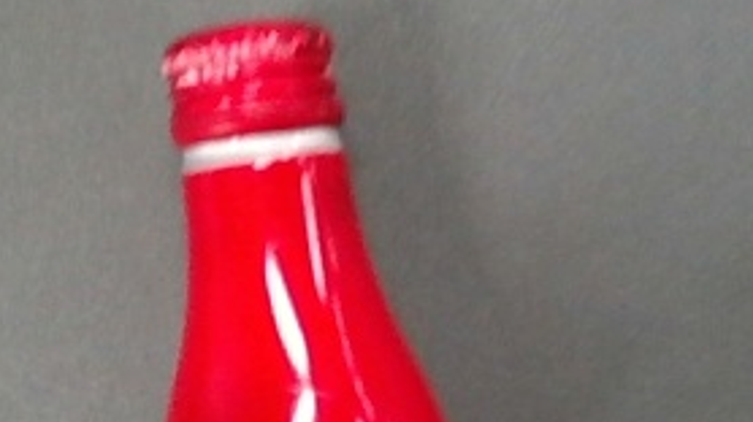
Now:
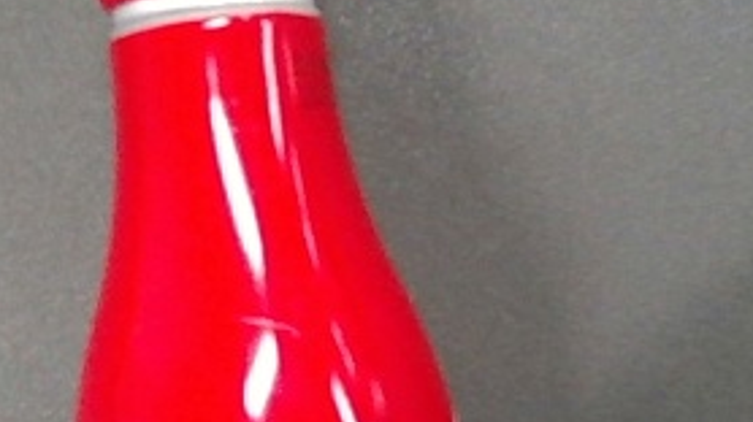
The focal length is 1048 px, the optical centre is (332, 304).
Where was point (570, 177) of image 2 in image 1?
[547, 255]
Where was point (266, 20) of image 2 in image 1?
[302, 160]
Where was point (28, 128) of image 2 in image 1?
[111, 224]
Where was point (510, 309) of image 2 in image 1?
[502, 363]
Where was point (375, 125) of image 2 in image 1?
[389, 217]
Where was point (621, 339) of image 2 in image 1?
[593, 385]
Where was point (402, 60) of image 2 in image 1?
[410, 165]
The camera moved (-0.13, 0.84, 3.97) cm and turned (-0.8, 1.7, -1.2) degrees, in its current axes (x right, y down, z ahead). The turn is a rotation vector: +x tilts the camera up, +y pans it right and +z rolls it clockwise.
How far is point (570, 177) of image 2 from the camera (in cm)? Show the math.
Match in image 1: (547, 255)
Lens distortion: small
With the camera's turn undone = (547, 255) rotated by (0.8, -1.7, 1.2) degrees = (516, 245)
Parallax in y = 245 - 177 = 68 px
Pixels from centre = 245 - 304 = -59 px
Depth = (focal length * move down - pixels from centre * move ahead) / parallax = (1048 * 0.84 - (-59) * 3.97) / 68 = (880.32 - (-234.23)) / 68 = 1114.55 / 68 = 16.4 cm
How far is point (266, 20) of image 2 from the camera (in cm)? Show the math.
Match in image 1: (302, 160)
Lens distortion: small
With the camera's turn undone = (302, 160) rotated by (0.8, -1.7, 1.2) degrees = (274, 144)
Parallax in y = 144 - 20 = 124 px
Pixels from centre = 144 - 304 = -160 px
Depth = (focal length * move down - pixels from centre * move ahead) / parallax = (1048 * 0.84 - (-160) * 3.97) / 124 = (880.32 - (-635.2)) / 124 = 1515.52 / 124 = 12.2 cm
